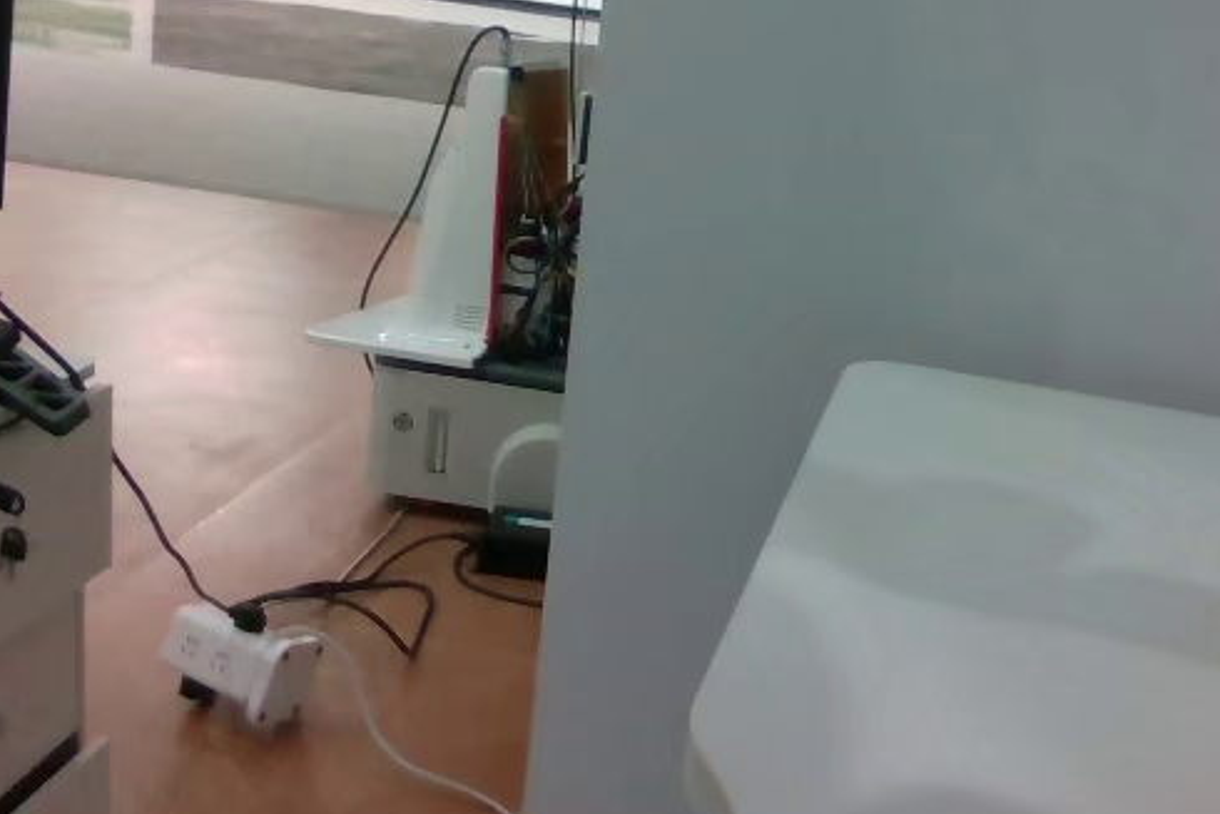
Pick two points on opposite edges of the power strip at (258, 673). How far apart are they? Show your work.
True size ≈ 15.9 cm
Opposite edges: (164, 644), (309, 690)
Size in pixels = √((309 - 164)² + (690 - 644)²) = 152 px
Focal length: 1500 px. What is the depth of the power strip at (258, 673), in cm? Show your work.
Distance = focal length × true size / size in pixels = 1500 × 15.9 / 152 = 156.9 cm
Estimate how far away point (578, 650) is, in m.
0.879
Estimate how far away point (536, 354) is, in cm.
204.5
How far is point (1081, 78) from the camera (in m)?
0.741
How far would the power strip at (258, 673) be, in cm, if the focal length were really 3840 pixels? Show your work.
Distance = focal length × true size / size in pixels = 3840 × 15.9 / 152 = 401.7 cm
